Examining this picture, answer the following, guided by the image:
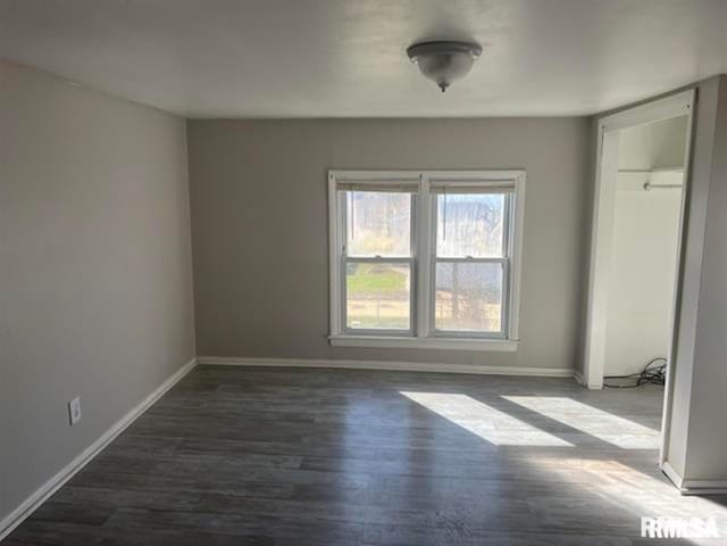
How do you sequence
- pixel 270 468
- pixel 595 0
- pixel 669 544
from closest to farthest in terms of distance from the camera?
1. pixel 595 0
2. pixel 669 544
3. pixel 270 468

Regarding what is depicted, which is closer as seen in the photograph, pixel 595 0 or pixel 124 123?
pixel 595 0

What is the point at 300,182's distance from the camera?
4.25m

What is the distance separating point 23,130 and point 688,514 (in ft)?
12.3

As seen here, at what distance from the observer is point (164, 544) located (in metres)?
2.23

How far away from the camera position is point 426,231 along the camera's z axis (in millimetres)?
4230

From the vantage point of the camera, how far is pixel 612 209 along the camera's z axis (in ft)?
12.6

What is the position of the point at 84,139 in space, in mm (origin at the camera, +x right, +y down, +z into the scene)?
(-1602, -767, 2857)

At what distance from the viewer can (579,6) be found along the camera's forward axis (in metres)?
1.55

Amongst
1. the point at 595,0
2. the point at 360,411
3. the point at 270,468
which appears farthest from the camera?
the point at 360,411

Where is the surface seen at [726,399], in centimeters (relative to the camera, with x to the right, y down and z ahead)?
(190, 66, 261)

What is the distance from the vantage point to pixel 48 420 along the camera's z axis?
8.57 feet

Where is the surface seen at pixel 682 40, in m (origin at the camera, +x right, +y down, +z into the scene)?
(1.22, -0.89, 1.90)

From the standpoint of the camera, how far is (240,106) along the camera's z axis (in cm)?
351

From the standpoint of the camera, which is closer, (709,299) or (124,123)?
(709,299)

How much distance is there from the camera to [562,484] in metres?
2.71

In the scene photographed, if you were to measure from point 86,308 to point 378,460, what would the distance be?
6.34 ft

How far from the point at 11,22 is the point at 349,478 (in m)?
2.53

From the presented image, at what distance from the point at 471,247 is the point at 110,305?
2.81m

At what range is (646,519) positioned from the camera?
242 cm

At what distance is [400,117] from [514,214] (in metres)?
1.23

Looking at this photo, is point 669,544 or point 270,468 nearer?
point 669,544

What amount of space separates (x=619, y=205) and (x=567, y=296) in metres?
0.84
